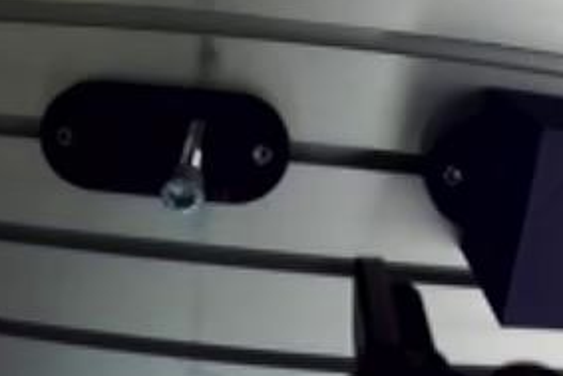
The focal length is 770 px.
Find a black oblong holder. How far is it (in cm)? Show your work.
Pixel: (112, 122)
Opposite edges: (40, 128), (288, 153)
Apparent span = sqrt((288 - 40)^2 + (153 - 128)^2) = 249 px
Actual span: about 10.4 cm
Depth = focal length * actual span / apparent span = 770 * 10.4 / 249 = 32.2 cm
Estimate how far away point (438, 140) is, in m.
0.32
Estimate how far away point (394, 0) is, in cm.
29.9
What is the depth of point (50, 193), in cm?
32.3
